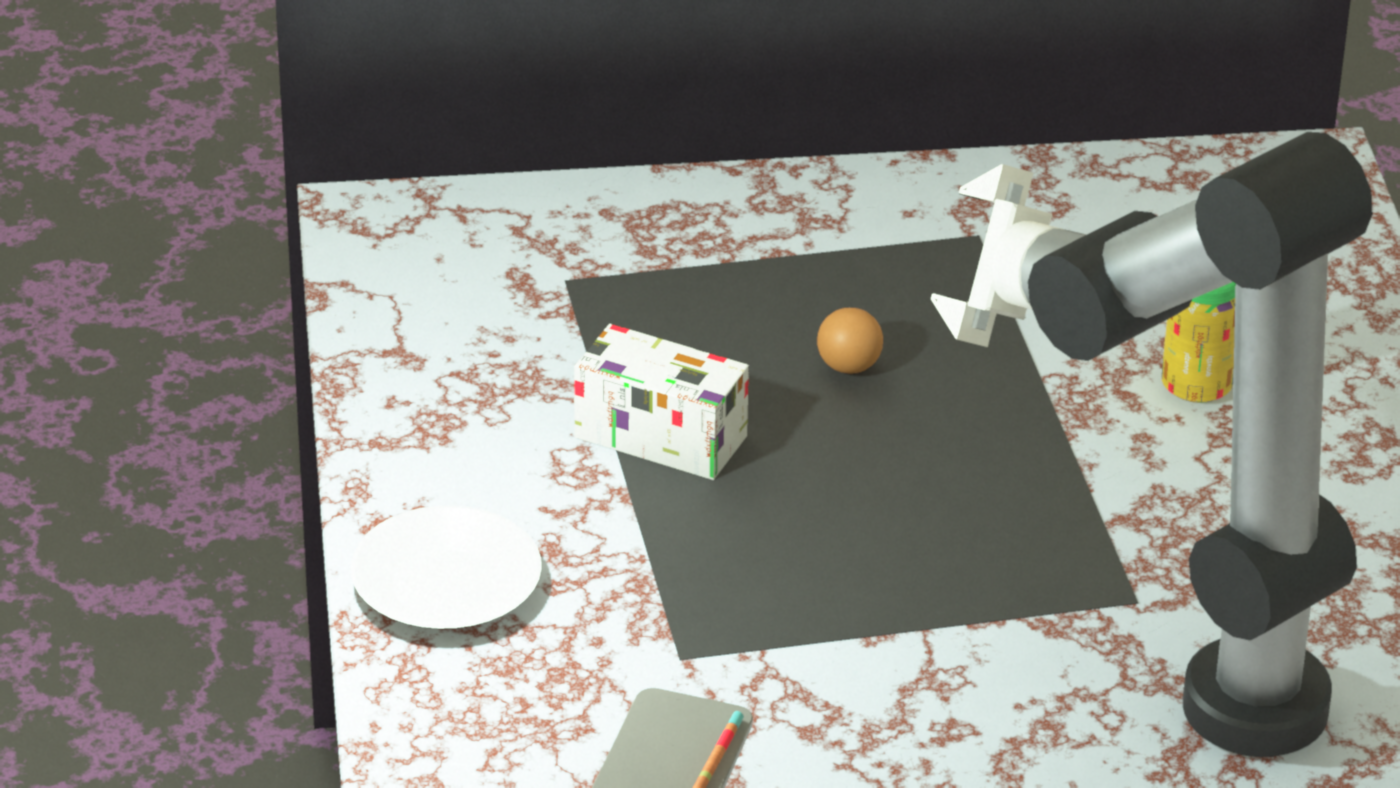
Which is the closer of the two, the spot at pixel (1265, 266) or the ball located at (850, 340)? Reply in plain English.
The spot at pixel (1265, 266) is closer to the camera.
Range to the plate located at (445, 566)? Reply in plain English.
Close to 3.62 m.
From this vantage point, how far off is the jar located at (1201, 347)? Reply in plain English.
Around 3.77 m.
Give an estimate of the distance between the jar located at (1201, 347) and the ball located at (850, 340). Reply in plain English.
Straight line: 0.30 m.
How far from the spot at pixel (726, 458) is the plate located at (445, 566)? Reply in plain English.
Just about 0.27 m.
What's the straight distance from the spot at pixel (923, 689) over to the spot at pixel (1265, 266)? Reply in plain English.
0.51 m
